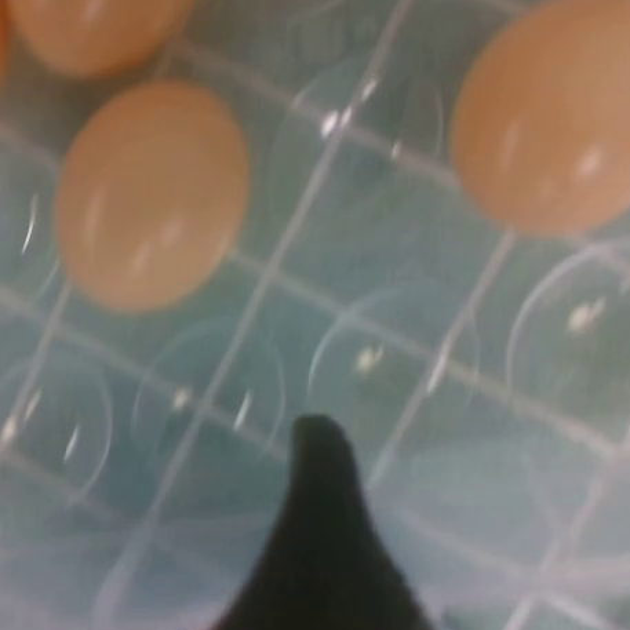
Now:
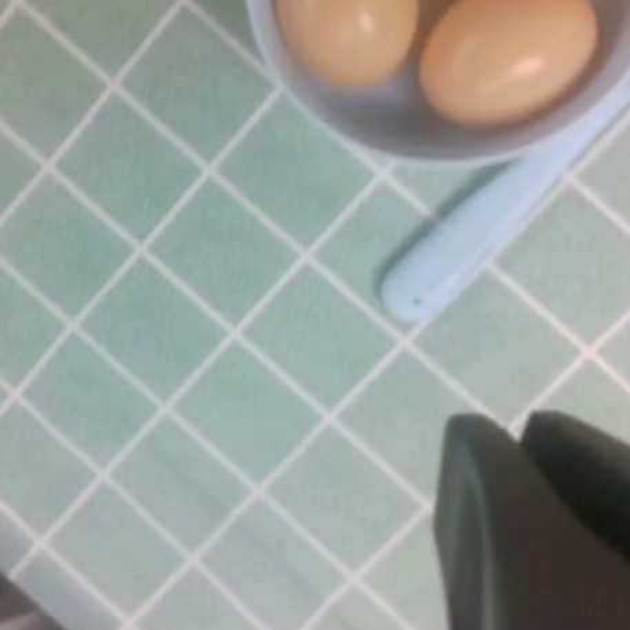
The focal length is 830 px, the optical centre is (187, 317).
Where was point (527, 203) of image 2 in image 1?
out of view
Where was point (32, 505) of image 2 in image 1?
out of view
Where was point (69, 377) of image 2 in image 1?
out of view
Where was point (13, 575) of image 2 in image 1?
out of view
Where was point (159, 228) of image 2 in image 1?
out of view
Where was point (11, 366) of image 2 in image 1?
out of view
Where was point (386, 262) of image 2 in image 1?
out of view
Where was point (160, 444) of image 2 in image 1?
out of view
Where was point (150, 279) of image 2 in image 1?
out of view
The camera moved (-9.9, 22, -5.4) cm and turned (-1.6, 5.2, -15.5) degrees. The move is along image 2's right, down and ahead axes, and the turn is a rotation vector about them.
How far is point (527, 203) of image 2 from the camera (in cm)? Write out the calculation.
In image 1: out of view, so can't triangulate
Estimated depth ≈ 28.7 cm
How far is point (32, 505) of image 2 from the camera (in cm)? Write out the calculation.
In image 1: out of view, so can't triangulate
Estimated depth ≈ 33.7 cm
